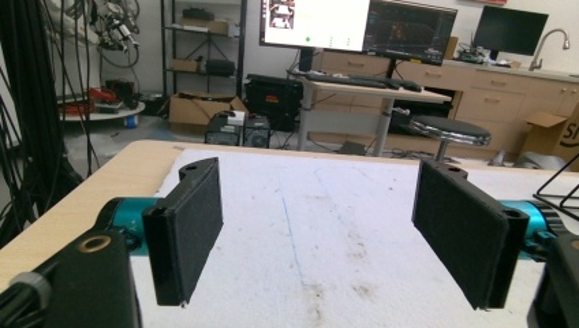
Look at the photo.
<question>depth of pixel (347, 152)
Answer in m. Use a full sentence.</question>
<answer>From the viewpoint of this photo, pixel (347, 152) is 2.4 m away.</answer>
<question>Which one is more distant from the lens: the stained mat at (321, 231) or pixel (297, 315)? Use a full sentence. Not visible? Then just say "skip".</question>
<answer>Comparing the stained mat at (321, 231) with pixel (297, 315), the object at greater depth is the stained mat at (321, 231).</answer>
<question>Kindly provide the distance between pixel (563, 52) and pixel (198, 43). Answer in m. Use a full sentence.</question>
<answer>The vector from pixel (563, 52) to pixel (198, 43) has a length of 3.6 m.</answer>
